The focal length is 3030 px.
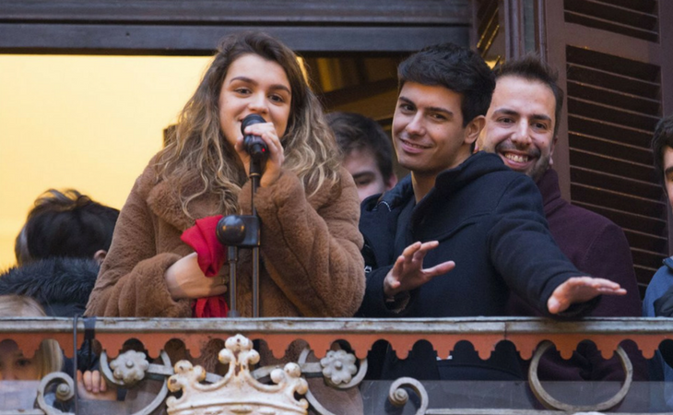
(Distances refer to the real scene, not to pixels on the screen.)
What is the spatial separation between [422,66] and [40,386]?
7.99 ft

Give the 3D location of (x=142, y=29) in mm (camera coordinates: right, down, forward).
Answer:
(-961, -879, 15016)

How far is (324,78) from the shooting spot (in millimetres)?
16766

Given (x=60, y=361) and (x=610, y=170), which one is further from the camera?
(x=610, y=170)

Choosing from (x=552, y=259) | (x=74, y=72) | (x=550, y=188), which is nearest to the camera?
(x=552, y=259)

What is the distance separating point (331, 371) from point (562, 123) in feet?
16.1

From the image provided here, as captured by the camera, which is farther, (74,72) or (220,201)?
(74,72)

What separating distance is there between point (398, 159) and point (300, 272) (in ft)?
5.61

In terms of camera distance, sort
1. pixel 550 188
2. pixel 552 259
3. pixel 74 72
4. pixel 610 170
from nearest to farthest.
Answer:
pixel 552 259 → pixel 550 188 → pixel 610 170 → pixel 74 72

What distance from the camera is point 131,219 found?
10.0 metres

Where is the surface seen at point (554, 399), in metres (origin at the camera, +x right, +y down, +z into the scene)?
(0.66, 0.58, 9.16)

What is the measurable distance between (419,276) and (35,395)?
49.7 inches

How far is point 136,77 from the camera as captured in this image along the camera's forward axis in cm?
1644

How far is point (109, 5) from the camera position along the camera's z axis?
49.5 ft

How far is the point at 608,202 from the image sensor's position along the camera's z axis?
13.7 metres

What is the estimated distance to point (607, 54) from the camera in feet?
46.3

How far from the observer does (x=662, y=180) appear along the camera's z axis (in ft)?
38.2

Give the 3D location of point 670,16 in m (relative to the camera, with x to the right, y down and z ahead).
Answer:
(1.56, -0.90, 14.19)

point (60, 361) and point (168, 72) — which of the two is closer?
point (60, 361)

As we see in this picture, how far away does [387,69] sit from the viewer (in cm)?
1677

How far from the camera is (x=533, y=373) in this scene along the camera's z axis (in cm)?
916

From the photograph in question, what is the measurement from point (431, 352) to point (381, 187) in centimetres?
381

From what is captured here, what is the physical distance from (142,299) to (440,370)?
0.99 meters
